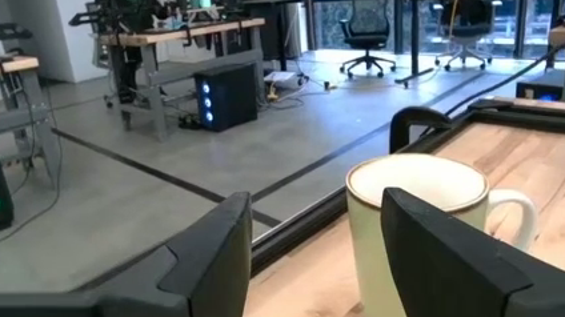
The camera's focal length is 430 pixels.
farther of the point at (x=321, y=159) and the point at (x=7, y=257): The point at (x=321, y=159)
the point at (x=253, y=52) depth from viewpoint: 3.5 metres
d(the point at (x=7, y=257), the point at (x=253, y=52)): 2.3 metres
sensor-to-point at (x=229, y=149) distance: 3.1 metres
the point at (x=317, y=315) depth value: 0.4 metres
nearer item, the point at (x=137, y=221) vs the point at (x=141, y=272): The point at (x=141, y=272)
